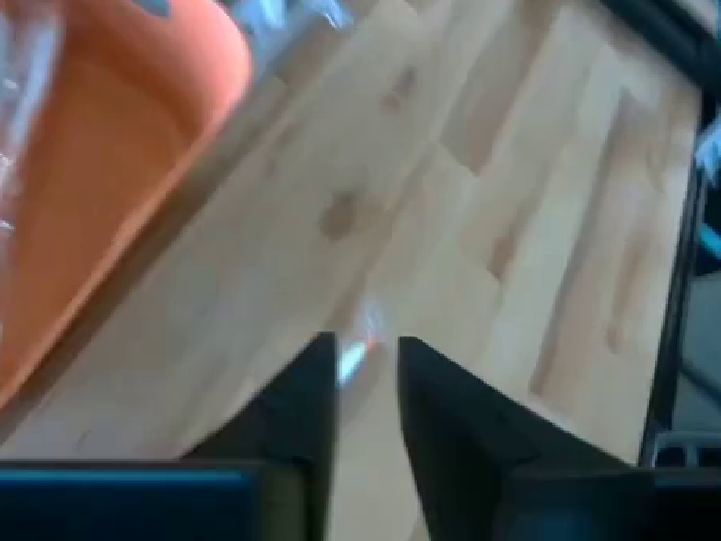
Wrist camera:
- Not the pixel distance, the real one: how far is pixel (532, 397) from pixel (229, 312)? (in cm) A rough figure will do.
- Approx. 20 centimetres.
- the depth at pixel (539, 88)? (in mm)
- Approx. 443 millimetres.
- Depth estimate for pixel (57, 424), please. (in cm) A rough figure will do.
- Approx. 20 centimetres.
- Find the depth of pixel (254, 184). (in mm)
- Approx. 284 millimetres.
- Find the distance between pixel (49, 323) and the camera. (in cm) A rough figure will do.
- Approx. 20 centimetres.
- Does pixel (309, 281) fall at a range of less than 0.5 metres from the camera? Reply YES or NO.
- YES.
